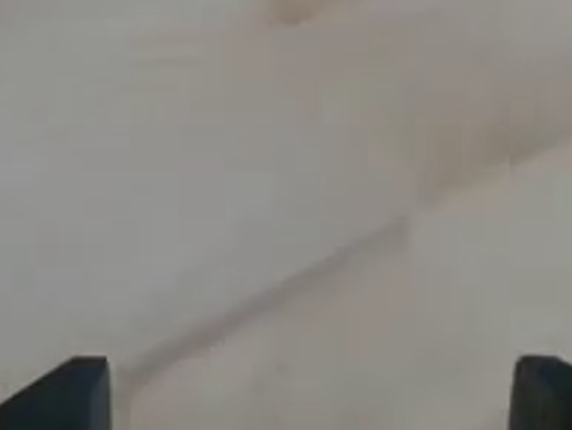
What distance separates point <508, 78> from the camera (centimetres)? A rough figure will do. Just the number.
22
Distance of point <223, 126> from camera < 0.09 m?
Nope
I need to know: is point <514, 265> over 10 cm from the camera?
Yep
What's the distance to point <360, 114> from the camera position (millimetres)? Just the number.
209
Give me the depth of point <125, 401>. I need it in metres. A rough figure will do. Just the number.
0.18
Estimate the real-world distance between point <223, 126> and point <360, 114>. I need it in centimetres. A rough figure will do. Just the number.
3
